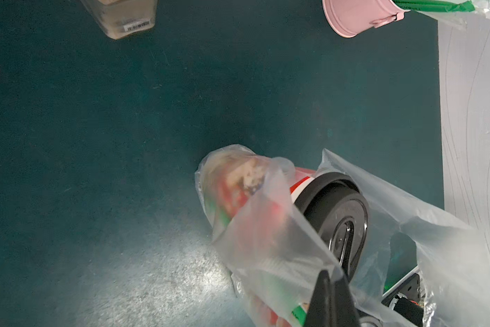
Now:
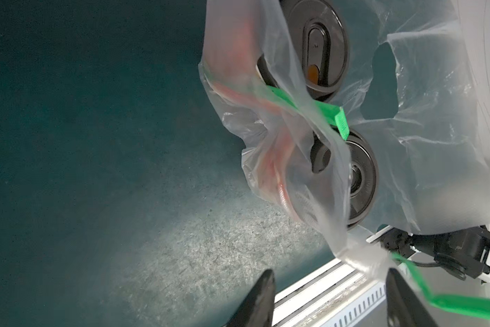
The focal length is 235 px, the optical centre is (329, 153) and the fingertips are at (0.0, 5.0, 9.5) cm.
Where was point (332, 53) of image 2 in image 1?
[354, 241]
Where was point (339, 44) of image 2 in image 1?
[361, 233]
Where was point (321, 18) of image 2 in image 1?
[351, 215]
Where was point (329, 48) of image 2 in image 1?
[352, 237]
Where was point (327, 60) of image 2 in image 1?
[349, 247]
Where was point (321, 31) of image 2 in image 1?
[348, 225]
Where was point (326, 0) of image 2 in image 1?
[363, 202]
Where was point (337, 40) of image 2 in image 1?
[360, 230]
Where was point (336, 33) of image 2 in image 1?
[361, 225]
